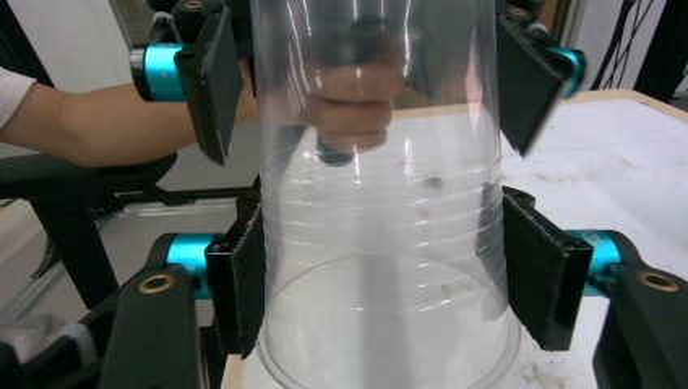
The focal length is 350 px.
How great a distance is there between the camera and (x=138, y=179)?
395 mm

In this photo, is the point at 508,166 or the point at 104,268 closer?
the point at 508,166

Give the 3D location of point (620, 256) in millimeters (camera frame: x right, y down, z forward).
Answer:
(58, 13, 73)

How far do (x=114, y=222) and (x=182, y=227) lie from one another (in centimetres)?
36.8

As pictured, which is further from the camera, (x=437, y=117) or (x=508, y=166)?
(x=508, y=166)

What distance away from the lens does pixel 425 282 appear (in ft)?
0.244

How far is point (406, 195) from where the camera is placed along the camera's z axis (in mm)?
71

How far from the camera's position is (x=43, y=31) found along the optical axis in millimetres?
1771

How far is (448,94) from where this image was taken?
0.072 m

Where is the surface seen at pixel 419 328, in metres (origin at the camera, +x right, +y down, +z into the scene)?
(0.016, 0.029, 0.075)

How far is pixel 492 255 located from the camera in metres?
0.080

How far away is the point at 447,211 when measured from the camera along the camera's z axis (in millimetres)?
73

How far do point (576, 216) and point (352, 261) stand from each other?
313mm

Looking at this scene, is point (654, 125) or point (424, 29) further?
point (654, 125)

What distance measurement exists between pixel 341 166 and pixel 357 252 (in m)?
0.017

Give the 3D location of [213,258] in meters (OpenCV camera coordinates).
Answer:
(-0.026, 0.013, 0.069)

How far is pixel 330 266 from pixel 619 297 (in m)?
0.052

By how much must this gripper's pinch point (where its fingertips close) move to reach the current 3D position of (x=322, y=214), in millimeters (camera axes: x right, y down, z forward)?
(-13, -2, -42)

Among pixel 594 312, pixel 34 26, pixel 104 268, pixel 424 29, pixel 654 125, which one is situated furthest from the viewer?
pixel 34 26

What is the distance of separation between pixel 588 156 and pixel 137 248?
1.550 m

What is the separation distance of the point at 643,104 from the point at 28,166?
83.4cm

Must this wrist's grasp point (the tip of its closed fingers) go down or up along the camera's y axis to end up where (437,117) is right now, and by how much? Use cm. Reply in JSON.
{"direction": "up", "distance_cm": 2.2}

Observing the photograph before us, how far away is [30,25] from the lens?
68.87 inches

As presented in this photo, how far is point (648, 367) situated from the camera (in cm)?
4.9

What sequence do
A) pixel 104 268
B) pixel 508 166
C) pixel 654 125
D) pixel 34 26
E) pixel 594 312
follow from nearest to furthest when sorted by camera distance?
pixel 594 312, pixel 508 166, pixel 654 125, pixel 104 268, pixel 34 26

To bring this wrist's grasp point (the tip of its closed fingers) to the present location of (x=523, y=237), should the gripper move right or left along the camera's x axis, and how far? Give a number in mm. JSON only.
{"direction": "right", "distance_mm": 33}

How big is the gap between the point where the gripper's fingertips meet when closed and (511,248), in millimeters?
42
